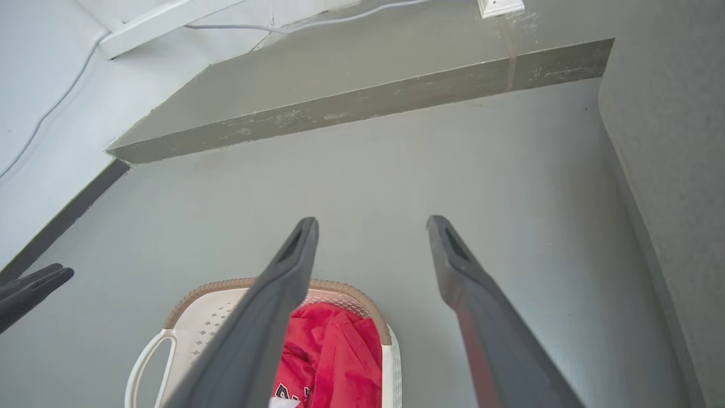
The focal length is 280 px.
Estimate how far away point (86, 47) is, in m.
0.583
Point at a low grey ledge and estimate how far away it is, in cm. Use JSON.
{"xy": [362, 102], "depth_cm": 52.4}
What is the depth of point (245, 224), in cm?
54.0
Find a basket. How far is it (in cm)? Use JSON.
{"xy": [226, 284], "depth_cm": 32.7}
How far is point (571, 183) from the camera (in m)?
0.375
